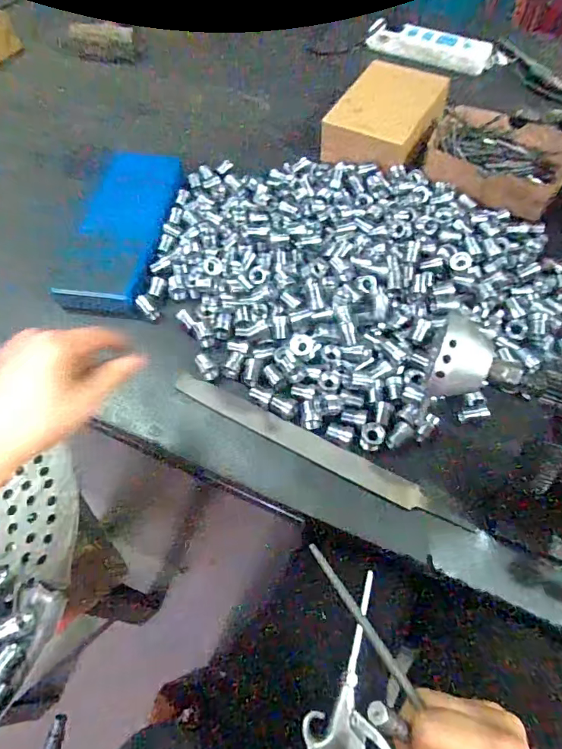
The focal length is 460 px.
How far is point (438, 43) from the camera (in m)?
0.769
